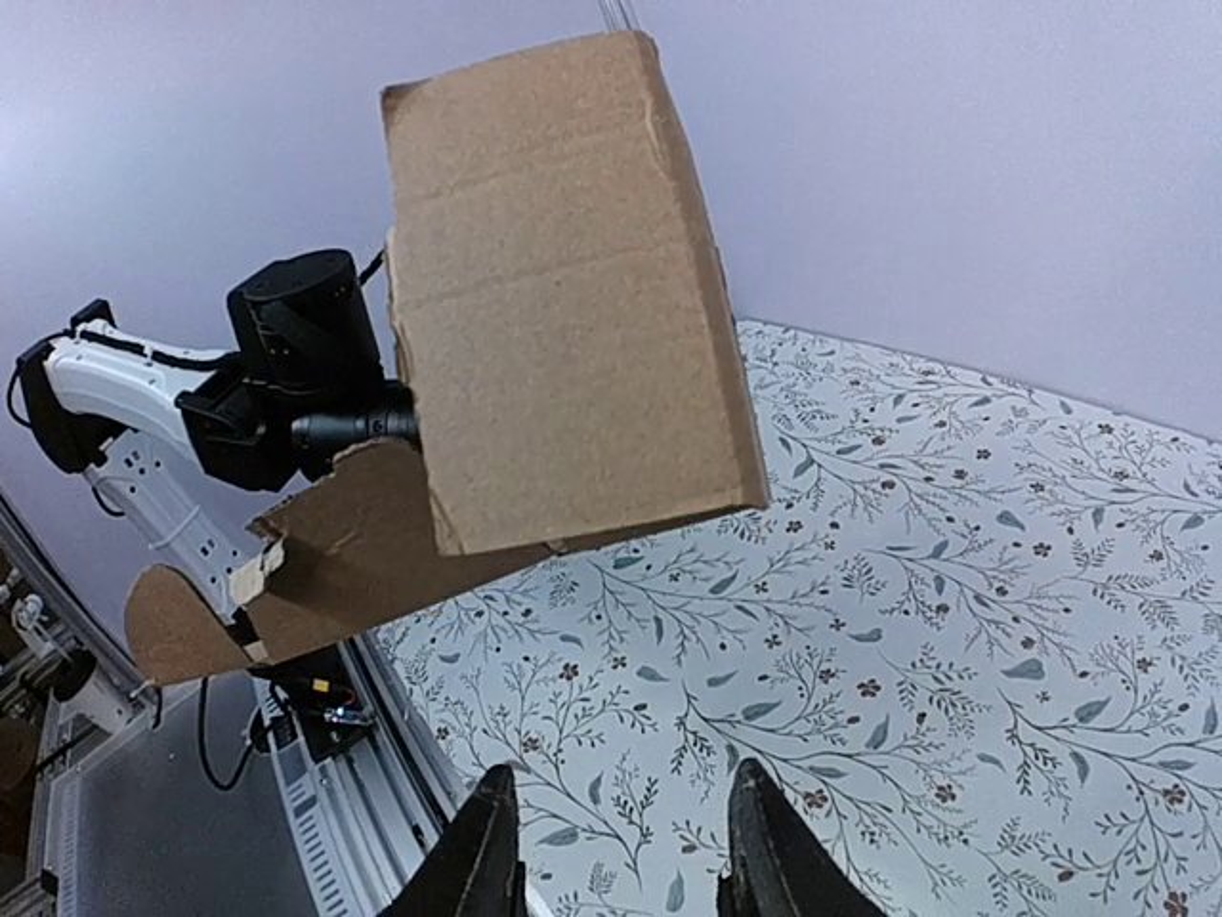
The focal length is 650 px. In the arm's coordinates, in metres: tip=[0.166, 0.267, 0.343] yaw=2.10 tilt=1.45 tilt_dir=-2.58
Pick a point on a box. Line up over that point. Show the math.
Box: pixel (569, 362)
Spot straight below the gripper: below the image
Error right in the image ≈ 0.008 m
Error up in the image ≈ 0.040 m
Image right, in the arm's axes = (cos(yaw), sin(yaw)) = (cos(2.10), sin(2.10)) = (-0.505, 0.863)
Image up, in the arm's axes = (-sin(yaw), cos(yaw)) = (-0.863, -0.505)
Move = error right · image right + error up · image up = 0.008 · (-0.505, 0.863) + 0.040 · (-0.863, -0.505) = (-0.039, -0.013) m
Target = tip + move = (0.166, 0.267) + (-0.039, -0.013) = (0.127, 0.254) m
Length of the move = √((-0.039)² + (-0.013)²) = 0.041 m
Already lined up (within 0.02 m)? 0.041 ≥ 0.02, so no
